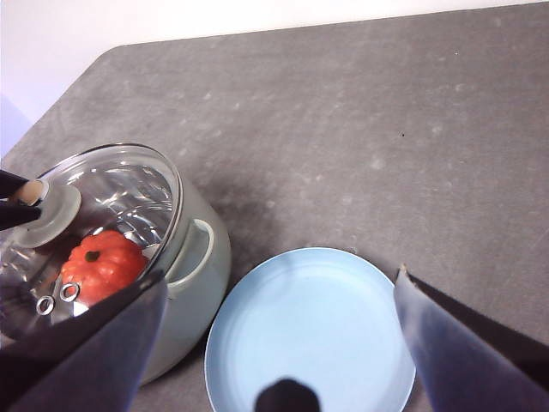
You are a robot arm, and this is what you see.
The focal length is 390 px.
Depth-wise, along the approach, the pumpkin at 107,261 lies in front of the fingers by 9 inches.
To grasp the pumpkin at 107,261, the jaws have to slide left.
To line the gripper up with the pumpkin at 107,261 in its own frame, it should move 7 inches to the left and 5 inches down.
